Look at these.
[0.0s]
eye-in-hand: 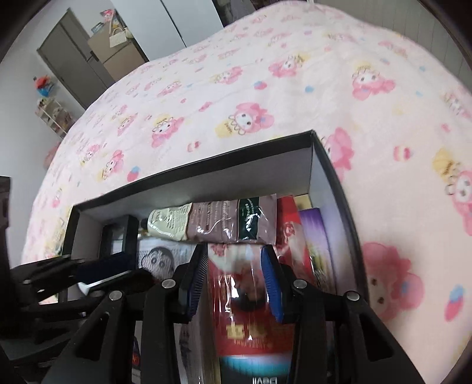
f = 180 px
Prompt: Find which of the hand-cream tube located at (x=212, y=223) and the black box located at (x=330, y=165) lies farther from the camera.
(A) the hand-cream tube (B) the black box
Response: (A) the hand-cream tube

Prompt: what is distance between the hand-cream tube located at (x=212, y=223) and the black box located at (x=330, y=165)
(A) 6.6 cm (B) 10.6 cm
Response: (B) 10.6 cm

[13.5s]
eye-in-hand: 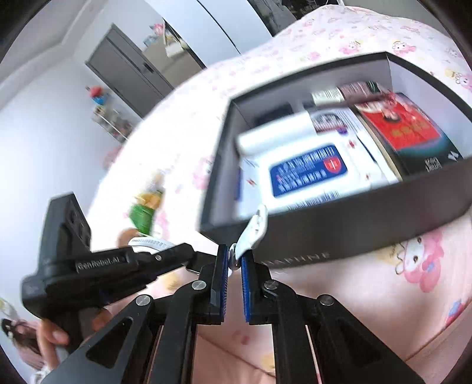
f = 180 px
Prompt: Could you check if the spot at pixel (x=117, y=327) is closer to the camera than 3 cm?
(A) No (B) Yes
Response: (A) No

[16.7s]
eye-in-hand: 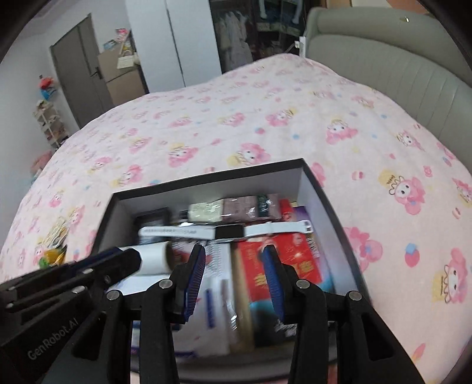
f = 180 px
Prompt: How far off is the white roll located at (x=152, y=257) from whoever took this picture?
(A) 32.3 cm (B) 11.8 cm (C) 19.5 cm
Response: (C) 19.5 cm

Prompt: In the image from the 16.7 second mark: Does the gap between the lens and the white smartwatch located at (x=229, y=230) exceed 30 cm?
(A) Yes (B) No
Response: (B) No

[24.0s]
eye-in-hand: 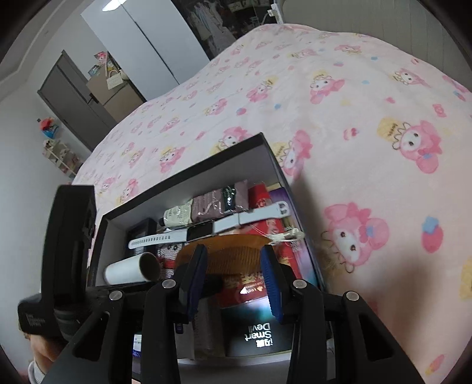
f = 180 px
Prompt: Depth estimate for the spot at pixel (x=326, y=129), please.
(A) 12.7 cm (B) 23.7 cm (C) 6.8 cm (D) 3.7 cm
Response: (B) 23.7 cm

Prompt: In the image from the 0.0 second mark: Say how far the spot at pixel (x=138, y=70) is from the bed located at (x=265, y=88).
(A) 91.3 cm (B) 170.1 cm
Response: (A) 91.3 cm

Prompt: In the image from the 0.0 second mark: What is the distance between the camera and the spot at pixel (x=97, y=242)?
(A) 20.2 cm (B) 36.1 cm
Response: (A) 20.2 cm

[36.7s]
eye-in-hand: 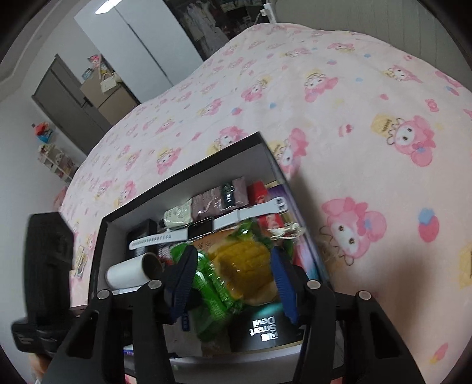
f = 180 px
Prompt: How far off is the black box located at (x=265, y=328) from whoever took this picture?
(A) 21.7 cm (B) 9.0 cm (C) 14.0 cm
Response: (C) 14.0 cm

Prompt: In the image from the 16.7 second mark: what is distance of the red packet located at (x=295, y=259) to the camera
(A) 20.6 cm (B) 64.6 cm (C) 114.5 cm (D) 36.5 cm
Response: (A) 20.6 cm

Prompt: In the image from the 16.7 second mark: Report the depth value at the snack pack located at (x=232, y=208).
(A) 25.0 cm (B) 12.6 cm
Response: (A) 25.0 cm

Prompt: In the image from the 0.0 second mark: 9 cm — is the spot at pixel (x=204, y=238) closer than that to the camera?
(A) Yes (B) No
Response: (B) No

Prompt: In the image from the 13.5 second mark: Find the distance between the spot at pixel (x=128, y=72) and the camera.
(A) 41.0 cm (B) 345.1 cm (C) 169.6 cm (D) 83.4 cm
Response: (C) 169.6 cm

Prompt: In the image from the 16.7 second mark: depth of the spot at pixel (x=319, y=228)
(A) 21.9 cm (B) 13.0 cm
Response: (A) 21.9 cm

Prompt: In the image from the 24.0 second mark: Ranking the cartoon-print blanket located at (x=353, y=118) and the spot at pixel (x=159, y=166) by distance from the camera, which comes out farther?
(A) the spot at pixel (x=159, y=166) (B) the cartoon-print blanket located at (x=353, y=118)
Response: (A) the spot at pixel (x=159, y=166)

